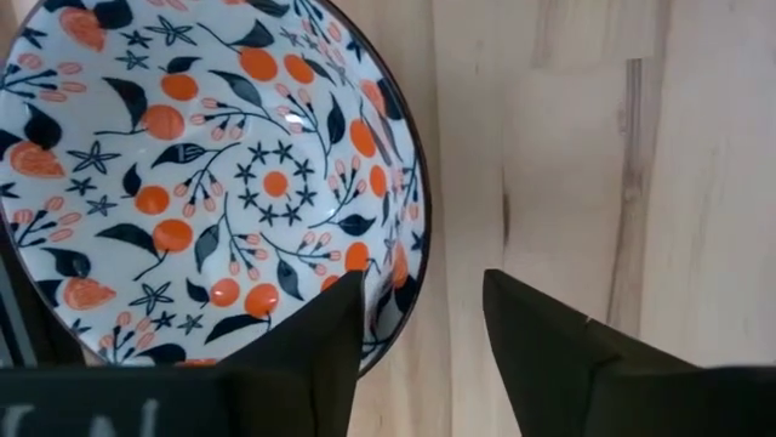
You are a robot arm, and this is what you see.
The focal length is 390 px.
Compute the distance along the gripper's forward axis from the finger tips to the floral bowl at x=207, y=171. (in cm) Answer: 4.3
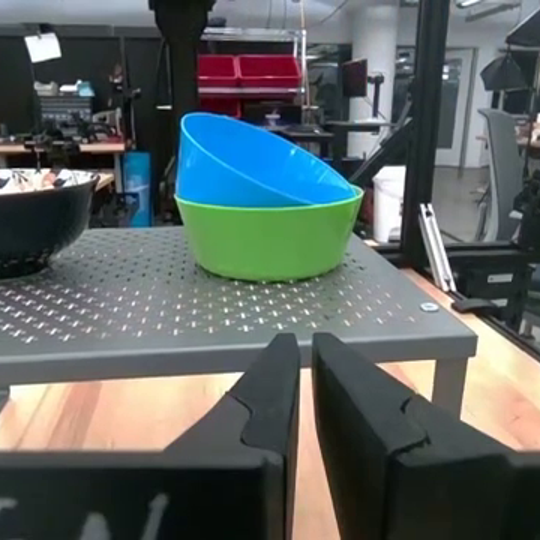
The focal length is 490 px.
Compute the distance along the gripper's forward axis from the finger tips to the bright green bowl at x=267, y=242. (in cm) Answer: 16.5
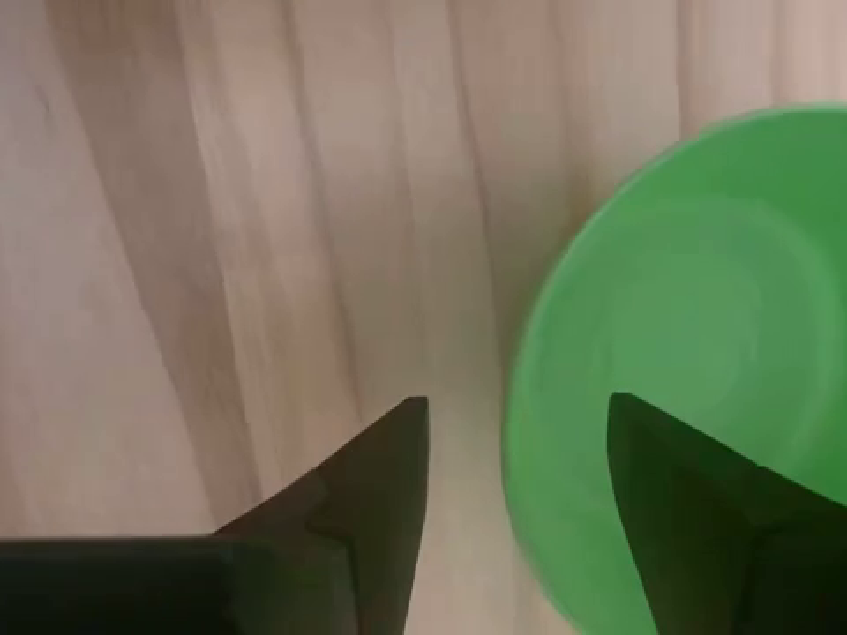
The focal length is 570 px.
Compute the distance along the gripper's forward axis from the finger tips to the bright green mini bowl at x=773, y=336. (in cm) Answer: 4.7
